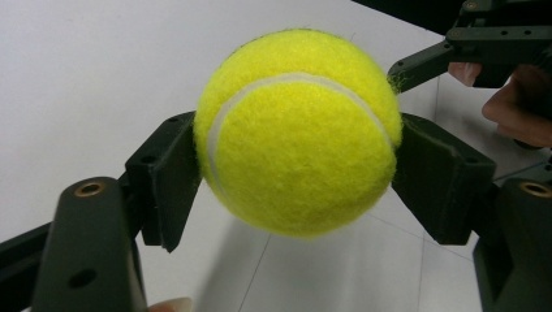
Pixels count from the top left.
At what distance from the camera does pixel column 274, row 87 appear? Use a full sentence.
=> Measured from the camera, pixel column 274, row 87 is 0.073m away.
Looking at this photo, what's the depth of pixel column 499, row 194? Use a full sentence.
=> The estimated depth of pixel column 499, row 194 from the camera is 0.067m.
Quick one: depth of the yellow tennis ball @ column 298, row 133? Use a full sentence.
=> The yellow tennis ball @ column 298, row 133 lies at roughly 0.073m from the camera.
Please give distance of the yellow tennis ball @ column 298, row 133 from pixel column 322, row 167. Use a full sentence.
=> In the real scene, the yellow tennis ball @ column 298, row 133 and pixel column 322, row 167 are separated by 0.011m, point to point.
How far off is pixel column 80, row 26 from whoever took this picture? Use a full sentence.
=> The estimated depth of pixel column 80, row 26 from the camera is 0.226m.
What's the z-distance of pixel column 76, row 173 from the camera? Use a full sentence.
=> Relative to the camera, pixel column 76, row 173 sits at a depth of 0.161m.
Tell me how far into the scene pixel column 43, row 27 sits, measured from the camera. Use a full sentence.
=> The estimated depth of pixel column 43, row 27 from the camera is 0.218m.
